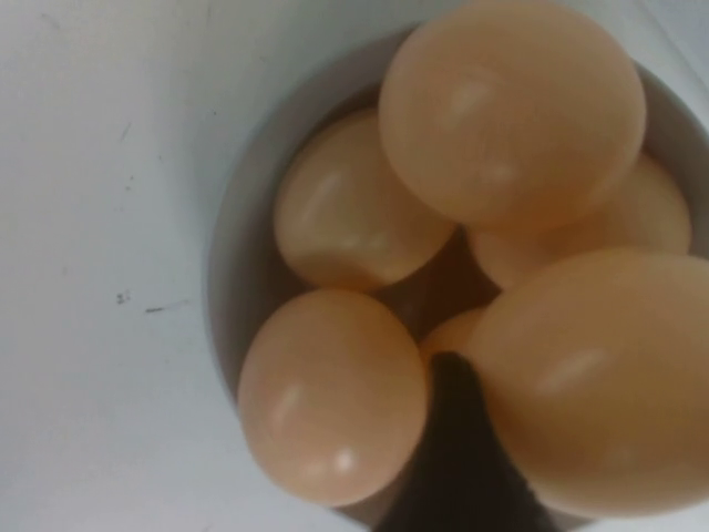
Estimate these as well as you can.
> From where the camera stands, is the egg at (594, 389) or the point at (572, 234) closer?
The egg at (594, 389)
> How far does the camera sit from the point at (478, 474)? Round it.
8 cm
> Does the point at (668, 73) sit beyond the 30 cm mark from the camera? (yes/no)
No
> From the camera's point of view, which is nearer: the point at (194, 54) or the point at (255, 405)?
The point at (255, 405)
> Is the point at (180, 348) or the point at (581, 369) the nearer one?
The point at (581, 369)
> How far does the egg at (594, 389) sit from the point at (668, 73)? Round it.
11 cm
